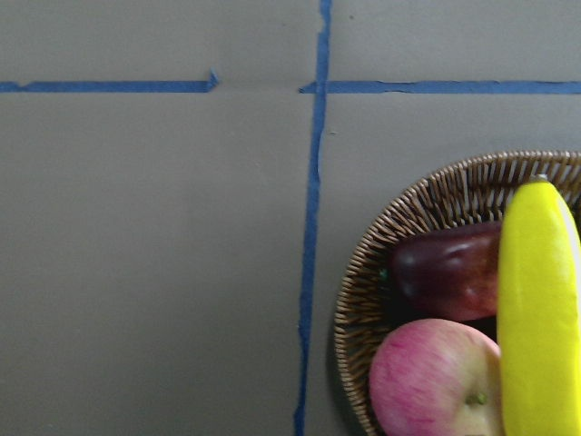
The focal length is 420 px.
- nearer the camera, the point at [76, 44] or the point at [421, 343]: point at [421, 343]
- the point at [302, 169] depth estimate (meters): 0.33
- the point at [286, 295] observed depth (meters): 0.33
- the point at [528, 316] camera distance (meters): 0.21
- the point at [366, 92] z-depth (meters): 0.33
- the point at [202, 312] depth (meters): 0.34
